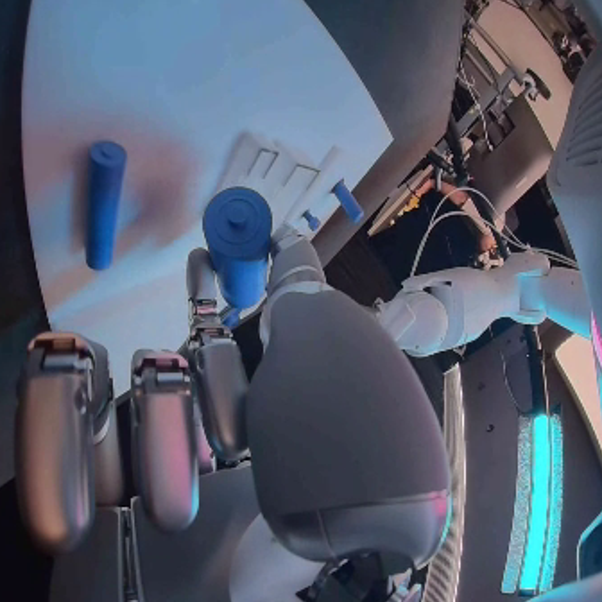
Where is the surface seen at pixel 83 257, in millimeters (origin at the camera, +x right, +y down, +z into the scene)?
(-109, -21, 90)

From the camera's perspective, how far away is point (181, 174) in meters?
0.112

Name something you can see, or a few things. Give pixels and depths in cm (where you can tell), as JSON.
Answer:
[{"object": "peg", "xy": [240, 242]}, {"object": "loose blue cylinder", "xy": [103, 201], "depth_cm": 6.8}]

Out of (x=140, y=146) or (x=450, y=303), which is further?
(x=450, y=303)

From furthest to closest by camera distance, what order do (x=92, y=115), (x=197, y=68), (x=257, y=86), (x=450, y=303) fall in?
(x=450, y=303) → (x=257, y=86) → (x=197, y=68) → (x=92, y=115)

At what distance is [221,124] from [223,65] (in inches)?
1.08

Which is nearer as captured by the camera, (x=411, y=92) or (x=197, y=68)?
(x=197, y=68)

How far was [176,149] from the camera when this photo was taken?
97mm

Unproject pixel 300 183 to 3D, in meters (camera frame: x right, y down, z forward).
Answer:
(0.001, -0.071, 0.178)

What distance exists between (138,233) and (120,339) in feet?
0.353

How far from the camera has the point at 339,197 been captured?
277 millimetres

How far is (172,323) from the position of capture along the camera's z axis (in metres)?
0.240

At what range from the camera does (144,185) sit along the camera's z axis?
96 millimetres

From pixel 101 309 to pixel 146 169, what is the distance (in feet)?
0.303

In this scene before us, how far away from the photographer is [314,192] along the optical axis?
0.821 ft

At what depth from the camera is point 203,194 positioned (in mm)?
137

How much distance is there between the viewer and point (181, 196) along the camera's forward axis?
12.3 cm

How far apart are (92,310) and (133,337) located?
0.077 metres
